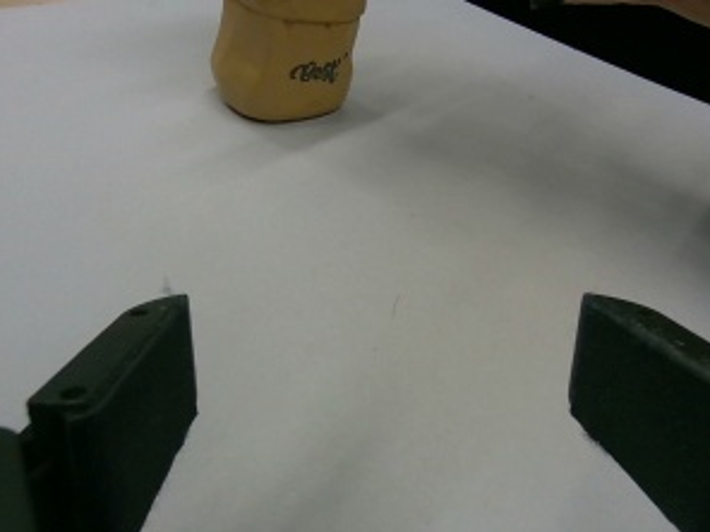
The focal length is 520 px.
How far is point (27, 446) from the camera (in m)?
0.064
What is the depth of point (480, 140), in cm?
34.4
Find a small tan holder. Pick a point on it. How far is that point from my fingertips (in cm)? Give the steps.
Where the fingertips would meet: at (387, 322), depth ≈ 11.4 cm
Small tan holder: at (284, 41), depth ≈ 27.6 cm
Ahead = object depth - fingertip depth = 27.6 - 11.4 = 16.2 cm
Right of the fingertips ≈ -4.1 cm
Down from the fingertips ≈ -13.9 cm
Straight-line distance = √(ahead² + right² + down²) = √(16.2² + (-4.1)² + (-13.9)²) = 21.7 cm
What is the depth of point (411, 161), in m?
0.308
